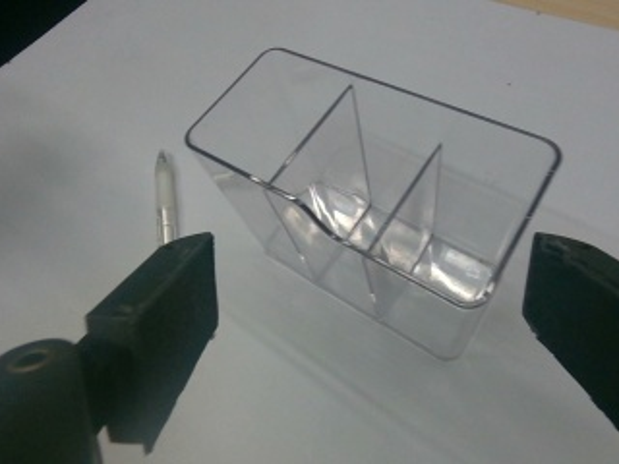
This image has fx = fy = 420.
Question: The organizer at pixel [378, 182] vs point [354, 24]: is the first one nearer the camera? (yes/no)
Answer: yes

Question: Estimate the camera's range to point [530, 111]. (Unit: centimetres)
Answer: 25.7 cm

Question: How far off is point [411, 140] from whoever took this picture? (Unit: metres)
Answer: 0.175 m

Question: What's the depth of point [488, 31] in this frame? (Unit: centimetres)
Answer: 29.8 cm

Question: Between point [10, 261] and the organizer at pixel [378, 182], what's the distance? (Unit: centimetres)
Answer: 25.3 cm

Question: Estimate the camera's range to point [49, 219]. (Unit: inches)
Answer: 12.0 in

